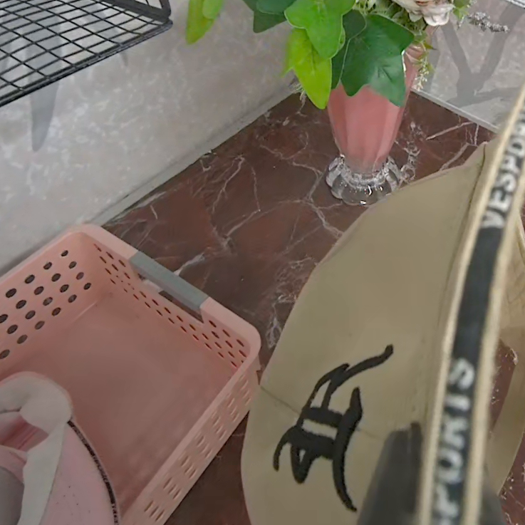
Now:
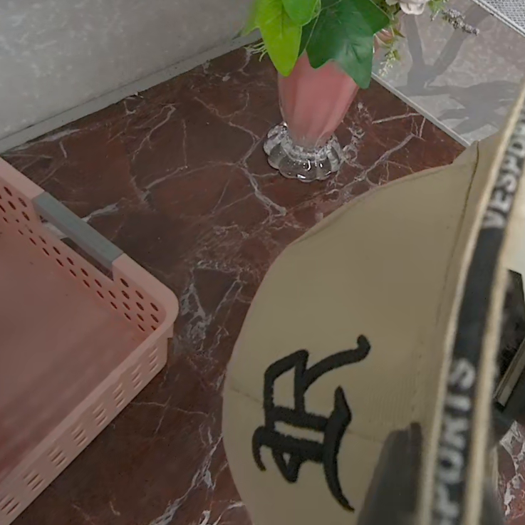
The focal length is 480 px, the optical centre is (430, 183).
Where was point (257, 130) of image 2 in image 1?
[318, 165]
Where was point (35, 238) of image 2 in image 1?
[138, 294]
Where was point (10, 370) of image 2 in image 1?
[129, 414]
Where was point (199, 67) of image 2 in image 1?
[261, 117]
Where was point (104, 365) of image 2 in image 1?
[206, 402]
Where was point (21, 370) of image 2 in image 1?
[138, 413]
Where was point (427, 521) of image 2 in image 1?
on the gripper
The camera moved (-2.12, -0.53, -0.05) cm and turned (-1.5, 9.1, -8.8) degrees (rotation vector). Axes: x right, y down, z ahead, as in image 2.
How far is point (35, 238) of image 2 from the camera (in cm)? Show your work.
Same point in image 1: (138, 294)
Lens distortion: small, but non-square pixels can throw off triangulation
Depth by eye ≈ 39.3 cm
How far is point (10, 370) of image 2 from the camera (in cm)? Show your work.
Same point in image 1: (129, 414)
Lens distortion: small, but non-square pixels can throw off triangulation
Depth by eye ≈ 35.7 cm
